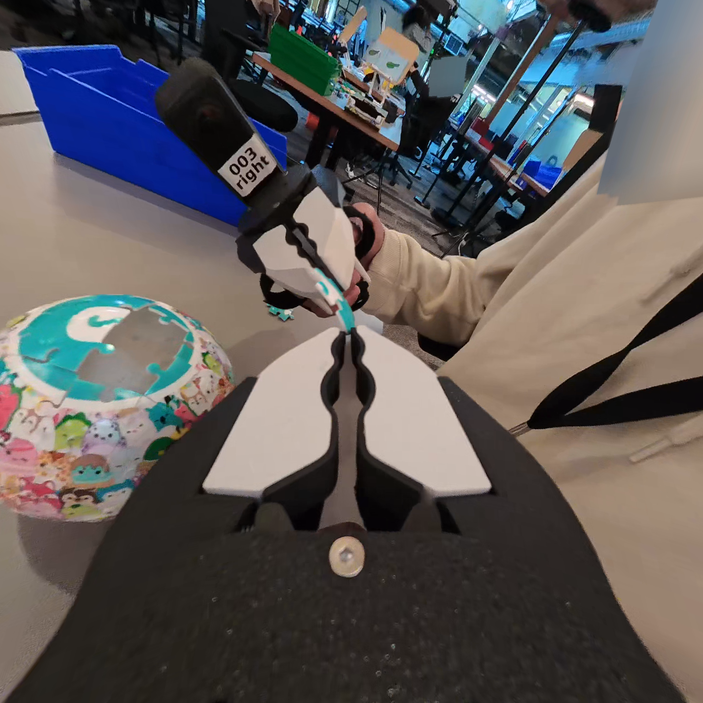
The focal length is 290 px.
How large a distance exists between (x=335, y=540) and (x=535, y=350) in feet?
0.862

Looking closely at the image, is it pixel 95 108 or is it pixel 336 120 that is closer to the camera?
pixel 95 108

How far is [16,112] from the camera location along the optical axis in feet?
1.368

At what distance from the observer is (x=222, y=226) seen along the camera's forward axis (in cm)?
46.3

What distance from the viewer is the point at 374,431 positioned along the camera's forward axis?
7.6 cm

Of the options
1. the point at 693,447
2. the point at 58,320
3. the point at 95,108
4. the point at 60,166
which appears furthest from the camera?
the point at 60,166

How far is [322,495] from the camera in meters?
0.074

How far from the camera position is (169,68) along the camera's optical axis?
8.735 ft

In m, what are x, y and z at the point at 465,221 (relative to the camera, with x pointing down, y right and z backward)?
(-1.732, 1.522, -3.924)

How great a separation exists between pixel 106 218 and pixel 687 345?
564 millimetres

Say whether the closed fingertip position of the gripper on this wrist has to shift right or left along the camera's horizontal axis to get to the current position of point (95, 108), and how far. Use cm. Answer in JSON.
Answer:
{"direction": "left", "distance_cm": 31.0}

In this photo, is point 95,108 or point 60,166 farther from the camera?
point 60,166

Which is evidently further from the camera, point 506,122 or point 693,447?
point 506,122

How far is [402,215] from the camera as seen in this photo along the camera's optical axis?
3.176 metres

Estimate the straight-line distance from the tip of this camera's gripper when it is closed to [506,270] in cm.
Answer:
31.4

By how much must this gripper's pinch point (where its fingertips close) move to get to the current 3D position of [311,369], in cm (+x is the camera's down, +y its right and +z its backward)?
(1.6, -1.2, 4.5)

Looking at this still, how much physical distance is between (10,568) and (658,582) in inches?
13.92

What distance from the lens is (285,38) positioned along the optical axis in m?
1.262

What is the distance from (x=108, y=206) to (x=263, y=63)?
144.5cm

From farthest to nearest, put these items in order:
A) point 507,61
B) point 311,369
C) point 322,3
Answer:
point 507,61, point 322,3, point 311,369

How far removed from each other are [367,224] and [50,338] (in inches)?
7.54

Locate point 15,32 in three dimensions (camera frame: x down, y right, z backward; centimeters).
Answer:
(-204.6, -215.3, -189.1)

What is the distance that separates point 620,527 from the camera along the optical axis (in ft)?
0.567

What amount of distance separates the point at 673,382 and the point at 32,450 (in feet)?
1.068

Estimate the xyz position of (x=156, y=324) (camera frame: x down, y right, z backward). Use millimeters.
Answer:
(-15, -106, -160)

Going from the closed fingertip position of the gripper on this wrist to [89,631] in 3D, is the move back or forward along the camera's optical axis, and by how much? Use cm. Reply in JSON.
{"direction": "back", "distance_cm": 9.9}

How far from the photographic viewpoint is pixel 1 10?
2.033 m
